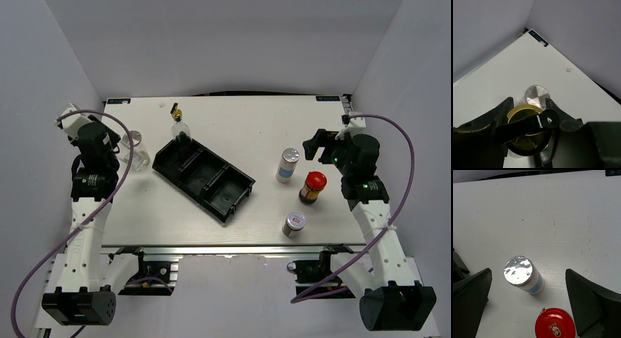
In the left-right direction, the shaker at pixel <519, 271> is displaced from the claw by 2 centimeters left.
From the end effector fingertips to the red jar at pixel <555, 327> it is 13 centimeters.
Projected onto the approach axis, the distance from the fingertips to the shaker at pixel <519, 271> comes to 6 centimeters.
